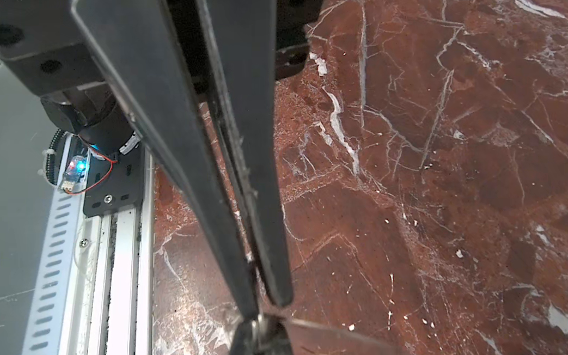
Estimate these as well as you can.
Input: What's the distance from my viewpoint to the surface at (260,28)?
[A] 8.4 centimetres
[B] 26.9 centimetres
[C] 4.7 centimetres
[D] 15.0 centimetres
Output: A
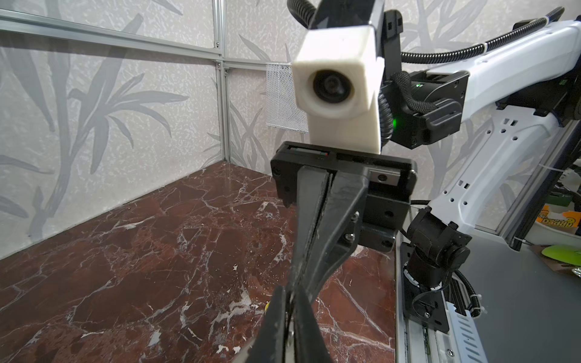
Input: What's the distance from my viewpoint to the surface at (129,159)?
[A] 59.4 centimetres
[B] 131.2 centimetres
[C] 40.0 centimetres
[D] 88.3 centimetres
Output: A
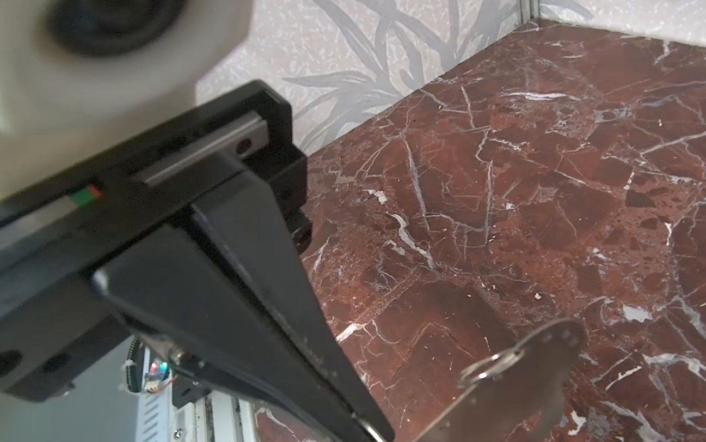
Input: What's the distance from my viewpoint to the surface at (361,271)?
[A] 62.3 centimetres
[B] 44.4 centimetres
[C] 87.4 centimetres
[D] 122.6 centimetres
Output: B
